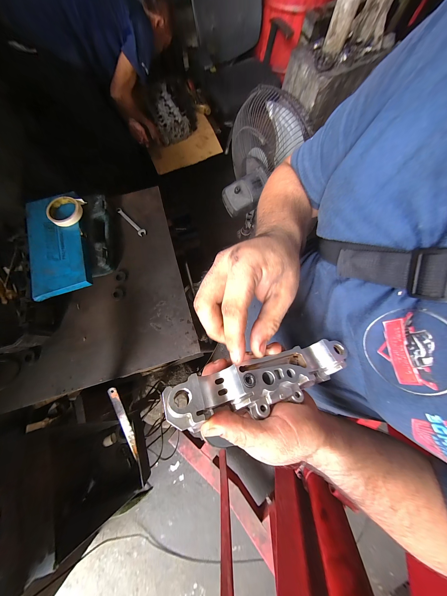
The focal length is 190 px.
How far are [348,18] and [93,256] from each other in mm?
1848

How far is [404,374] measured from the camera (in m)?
0.166

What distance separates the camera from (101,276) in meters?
0.604

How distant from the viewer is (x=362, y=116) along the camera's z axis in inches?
7.63

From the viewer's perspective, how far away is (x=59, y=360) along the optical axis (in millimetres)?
554

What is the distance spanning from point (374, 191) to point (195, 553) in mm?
1934

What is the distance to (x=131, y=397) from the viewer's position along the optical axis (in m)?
0.979

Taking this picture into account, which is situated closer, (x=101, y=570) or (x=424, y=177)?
(x=424, y=177)

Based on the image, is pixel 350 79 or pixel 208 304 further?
pixel 350 79

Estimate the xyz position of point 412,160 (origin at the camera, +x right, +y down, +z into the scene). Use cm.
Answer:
(14.9, -10.8, 14.9)

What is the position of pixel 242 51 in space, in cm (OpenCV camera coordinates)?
(17.7, -225.6, 173.3)

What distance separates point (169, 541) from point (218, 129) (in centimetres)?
301.9

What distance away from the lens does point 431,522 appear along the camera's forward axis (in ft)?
0.594

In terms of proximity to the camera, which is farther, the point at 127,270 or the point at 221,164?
the point at 221,164

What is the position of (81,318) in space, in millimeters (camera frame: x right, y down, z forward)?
(-435, 63, 580)

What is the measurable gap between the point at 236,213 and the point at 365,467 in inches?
27.09

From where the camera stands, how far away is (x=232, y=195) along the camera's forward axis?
2.123 feet

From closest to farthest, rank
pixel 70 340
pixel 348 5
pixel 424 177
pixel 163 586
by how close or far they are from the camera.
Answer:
pixel 424 177 < pixel 70 340 < pixel 348 5 < pixel 163 586

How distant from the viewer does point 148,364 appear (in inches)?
21.48

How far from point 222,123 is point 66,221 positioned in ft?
5.853

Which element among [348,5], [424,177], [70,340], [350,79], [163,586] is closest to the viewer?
[424,177]

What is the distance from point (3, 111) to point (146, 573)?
2.816 metres

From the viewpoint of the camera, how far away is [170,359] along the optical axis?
547 mm
